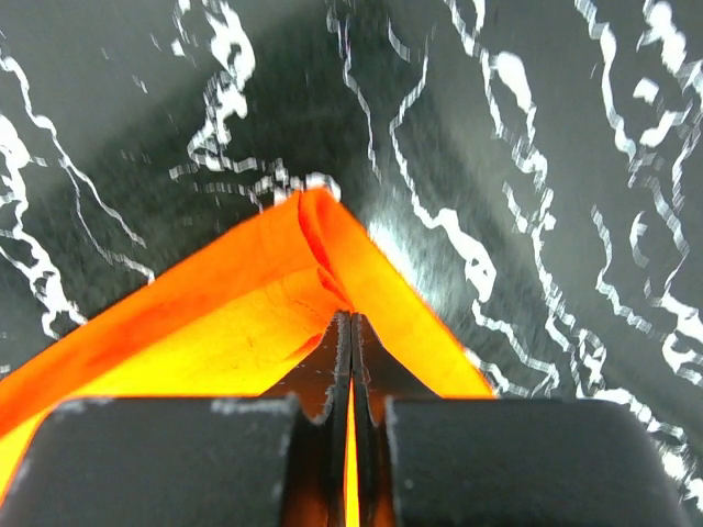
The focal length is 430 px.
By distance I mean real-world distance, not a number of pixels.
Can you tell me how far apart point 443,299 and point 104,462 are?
0.663ft

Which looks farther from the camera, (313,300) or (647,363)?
(647,363)

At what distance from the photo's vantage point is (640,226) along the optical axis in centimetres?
22.0

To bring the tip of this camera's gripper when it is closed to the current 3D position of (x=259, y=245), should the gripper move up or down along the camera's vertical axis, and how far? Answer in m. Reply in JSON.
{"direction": "up", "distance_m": 0.030}

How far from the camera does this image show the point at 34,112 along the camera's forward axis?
0.183 meters

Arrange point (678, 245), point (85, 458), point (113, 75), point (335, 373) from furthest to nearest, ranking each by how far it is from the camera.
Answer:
point (678, 245)
point (113, 75)
point (335, 373)
point (85, 458)

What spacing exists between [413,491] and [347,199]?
181mm

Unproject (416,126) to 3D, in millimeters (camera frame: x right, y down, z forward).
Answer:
(28, -65, 197)

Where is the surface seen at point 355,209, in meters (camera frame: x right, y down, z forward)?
(0.000, -0.028, 0.206)

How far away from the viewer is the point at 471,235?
21.4cm

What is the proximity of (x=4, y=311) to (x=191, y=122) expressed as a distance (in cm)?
13.1

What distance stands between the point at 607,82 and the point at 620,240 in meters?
0.078

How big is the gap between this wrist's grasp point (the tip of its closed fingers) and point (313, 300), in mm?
66

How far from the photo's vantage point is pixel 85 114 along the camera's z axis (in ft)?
0.607

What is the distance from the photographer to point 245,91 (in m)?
0.187

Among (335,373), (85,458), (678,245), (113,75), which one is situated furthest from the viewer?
(678,245)

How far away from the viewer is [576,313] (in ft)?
0.758

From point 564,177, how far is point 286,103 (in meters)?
0.137

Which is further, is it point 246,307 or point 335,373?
point 246,307

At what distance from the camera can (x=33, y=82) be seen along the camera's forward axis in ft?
0.591

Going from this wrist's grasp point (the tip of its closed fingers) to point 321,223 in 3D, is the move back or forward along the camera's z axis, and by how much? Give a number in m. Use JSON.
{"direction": "forward", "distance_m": 0.052}

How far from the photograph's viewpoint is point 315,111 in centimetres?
19.2

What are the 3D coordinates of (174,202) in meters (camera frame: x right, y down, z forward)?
(-0.084, -0.030, 0.198)

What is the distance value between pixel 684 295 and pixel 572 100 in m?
0.127

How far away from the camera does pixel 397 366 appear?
0.323 ft

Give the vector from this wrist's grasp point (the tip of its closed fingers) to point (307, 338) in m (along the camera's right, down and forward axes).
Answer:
(-0.023, 0.016, 0.066)

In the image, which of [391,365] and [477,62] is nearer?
[391,365]
